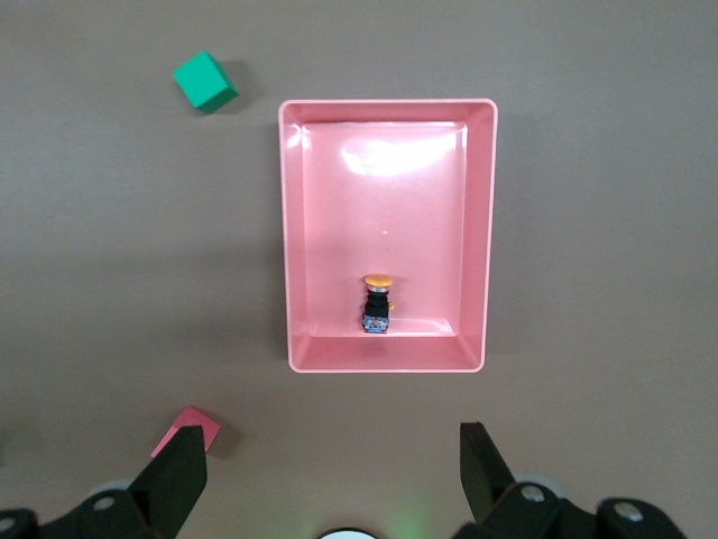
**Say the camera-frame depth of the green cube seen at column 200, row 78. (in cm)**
Looks like 51.5 cm.

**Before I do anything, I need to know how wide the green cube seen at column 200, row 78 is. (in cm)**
Roughly 5.4 cm.

